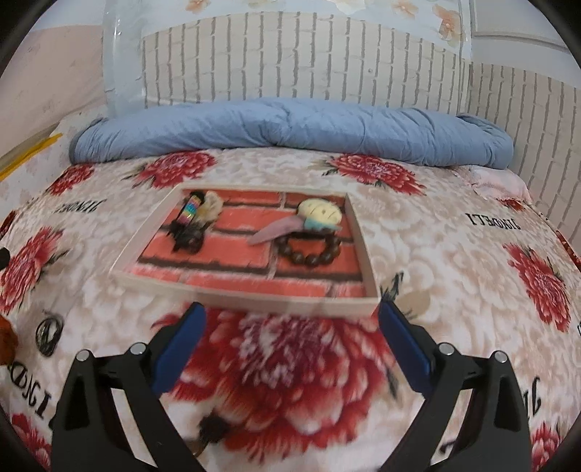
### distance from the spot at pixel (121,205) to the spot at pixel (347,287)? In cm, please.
Approximately 48.5 cm.

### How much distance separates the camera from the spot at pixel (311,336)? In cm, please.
Approximately 21.5 cm.

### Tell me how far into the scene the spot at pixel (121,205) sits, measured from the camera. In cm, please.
Approximately 39.1 cm.

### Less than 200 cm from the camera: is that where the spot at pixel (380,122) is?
Yes.

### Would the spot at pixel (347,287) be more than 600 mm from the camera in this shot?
No.

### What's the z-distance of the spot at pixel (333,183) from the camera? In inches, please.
Approximately 18.6 in.

